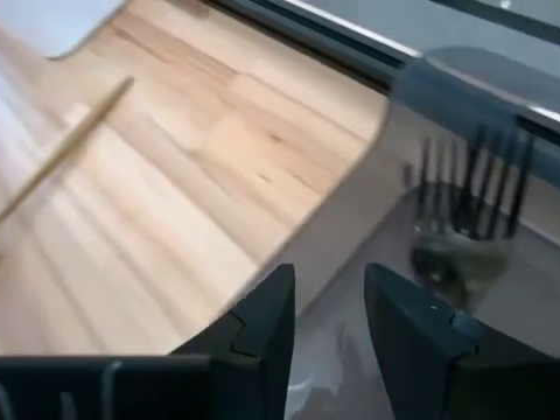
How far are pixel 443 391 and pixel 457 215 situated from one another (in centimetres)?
14.2

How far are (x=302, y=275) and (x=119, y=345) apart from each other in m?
0.110

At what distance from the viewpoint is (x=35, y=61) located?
1.200 feet

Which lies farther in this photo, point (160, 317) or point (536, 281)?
point (160, 317)

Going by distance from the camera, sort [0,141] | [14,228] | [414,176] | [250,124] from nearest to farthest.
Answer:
[414,176] → [250,124] → [14,228] → [0,141]

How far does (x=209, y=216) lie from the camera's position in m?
0.234

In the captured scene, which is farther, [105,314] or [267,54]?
[267,54]

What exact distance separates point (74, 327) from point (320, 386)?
150mm

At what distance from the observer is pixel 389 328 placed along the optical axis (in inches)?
3.34

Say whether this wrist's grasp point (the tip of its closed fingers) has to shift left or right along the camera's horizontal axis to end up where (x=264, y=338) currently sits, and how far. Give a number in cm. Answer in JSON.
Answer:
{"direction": "left", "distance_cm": 1.9}

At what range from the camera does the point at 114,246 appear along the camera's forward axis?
245 mm

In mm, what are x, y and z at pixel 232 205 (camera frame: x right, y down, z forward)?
(-28, -2, 233)

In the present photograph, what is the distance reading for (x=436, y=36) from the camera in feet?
0.774

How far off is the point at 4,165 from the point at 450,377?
360mm

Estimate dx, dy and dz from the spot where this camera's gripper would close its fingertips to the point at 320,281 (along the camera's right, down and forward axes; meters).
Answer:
(0.005, 0.018, 0.088)

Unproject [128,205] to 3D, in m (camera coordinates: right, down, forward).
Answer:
(-0.100, -0.003, 0.256)

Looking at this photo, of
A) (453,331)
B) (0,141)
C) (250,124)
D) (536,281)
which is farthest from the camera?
(0,141)

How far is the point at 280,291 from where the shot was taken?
0.084 meters

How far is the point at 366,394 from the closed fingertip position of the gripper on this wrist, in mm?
89

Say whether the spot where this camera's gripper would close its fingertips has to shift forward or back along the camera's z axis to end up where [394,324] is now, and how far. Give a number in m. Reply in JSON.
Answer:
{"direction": "back", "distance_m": 0.027}

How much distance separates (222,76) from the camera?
285mm

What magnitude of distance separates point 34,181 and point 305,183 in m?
0.210

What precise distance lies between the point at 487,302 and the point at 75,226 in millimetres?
253

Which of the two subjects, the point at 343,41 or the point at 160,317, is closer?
the point at 160,317

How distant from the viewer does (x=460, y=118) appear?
201mm

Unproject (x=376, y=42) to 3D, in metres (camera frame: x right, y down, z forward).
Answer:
(0.060, -0.104, 0.232)

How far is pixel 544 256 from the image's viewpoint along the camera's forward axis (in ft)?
0.553
